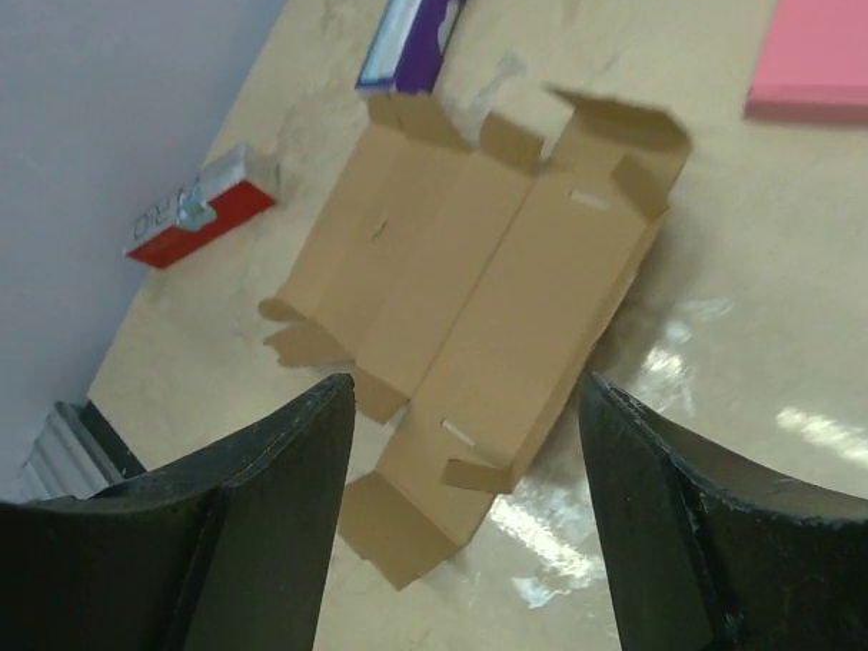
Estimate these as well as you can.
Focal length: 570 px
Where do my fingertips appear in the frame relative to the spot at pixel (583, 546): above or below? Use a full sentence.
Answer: In the frame, the fingertips are above the spot at pixel (583, 546).
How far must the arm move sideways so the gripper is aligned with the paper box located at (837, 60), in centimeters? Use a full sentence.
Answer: In the left-right direction, the paper box located at (837, 60) is displaced from the claw by 19 centimeters right.
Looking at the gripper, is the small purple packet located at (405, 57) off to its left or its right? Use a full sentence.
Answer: The small purple packet located at (405, 57) lies to the gripper's left.
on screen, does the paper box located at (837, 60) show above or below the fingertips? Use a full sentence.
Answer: In the image, the paper box located at (837, 60) is above the fingertips.
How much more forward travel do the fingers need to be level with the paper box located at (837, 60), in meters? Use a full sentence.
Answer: Ignoring sideways offset, the paper box located at (837, 60) is ahead of the fingertips along the approach axis by 0.20 meters.
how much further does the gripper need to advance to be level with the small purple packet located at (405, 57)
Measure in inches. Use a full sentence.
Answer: The along-axis distance from the fingertips to the small purple packet located at (405, 57) works out to 14 inches.
